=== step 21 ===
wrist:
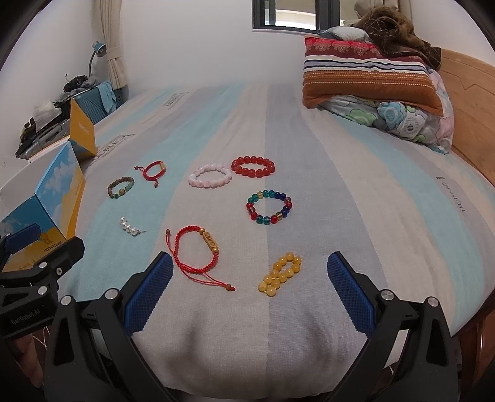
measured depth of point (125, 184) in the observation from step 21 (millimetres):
318
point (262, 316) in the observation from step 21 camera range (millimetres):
162
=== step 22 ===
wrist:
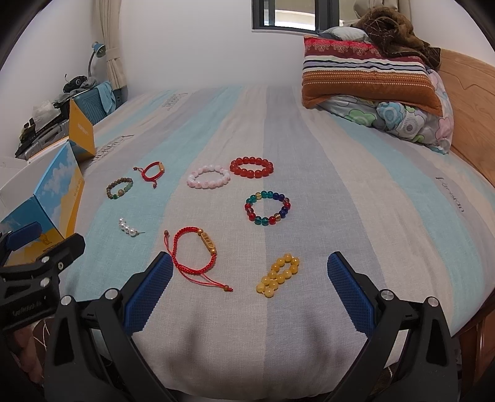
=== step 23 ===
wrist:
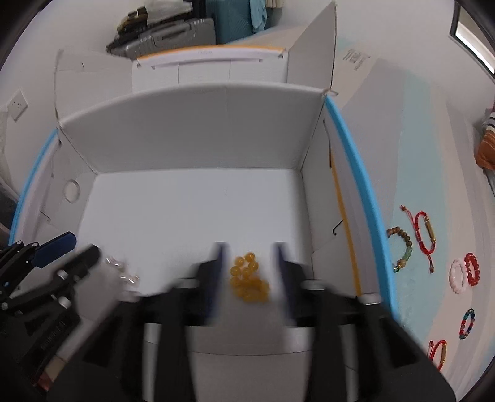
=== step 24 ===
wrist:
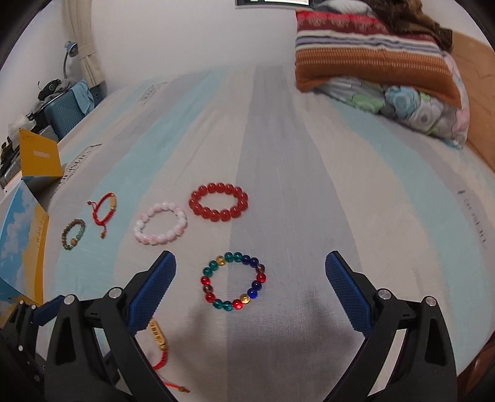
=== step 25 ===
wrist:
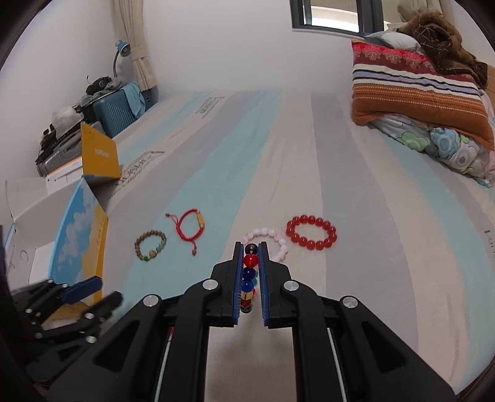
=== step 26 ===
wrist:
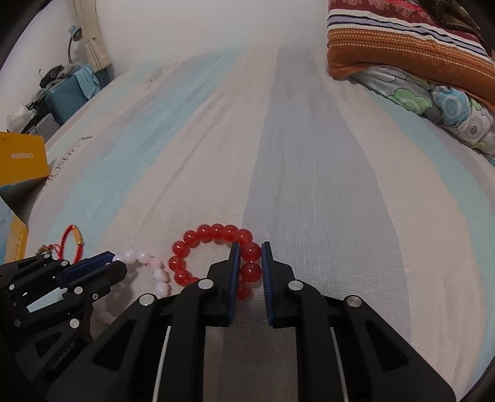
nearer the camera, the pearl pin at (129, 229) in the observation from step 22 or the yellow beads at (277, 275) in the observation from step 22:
yellow beads
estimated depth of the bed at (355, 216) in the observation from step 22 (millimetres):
261
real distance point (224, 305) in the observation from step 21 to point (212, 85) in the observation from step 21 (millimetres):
1290
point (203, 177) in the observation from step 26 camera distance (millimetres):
209
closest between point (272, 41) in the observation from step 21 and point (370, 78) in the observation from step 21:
point (370, 78) in the observation from step 21
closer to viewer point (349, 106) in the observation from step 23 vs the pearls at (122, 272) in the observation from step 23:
pearls at (122, 272) in the observation from step 23
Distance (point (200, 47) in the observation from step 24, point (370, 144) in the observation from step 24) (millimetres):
1031
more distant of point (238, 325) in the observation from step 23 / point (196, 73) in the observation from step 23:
point (196, 73) in the observation from step 23
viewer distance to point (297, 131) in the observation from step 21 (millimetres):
531
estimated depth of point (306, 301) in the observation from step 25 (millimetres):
68
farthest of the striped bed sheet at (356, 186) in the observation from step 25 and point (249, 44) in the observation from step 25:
point (249, 44) in the observation from step 25
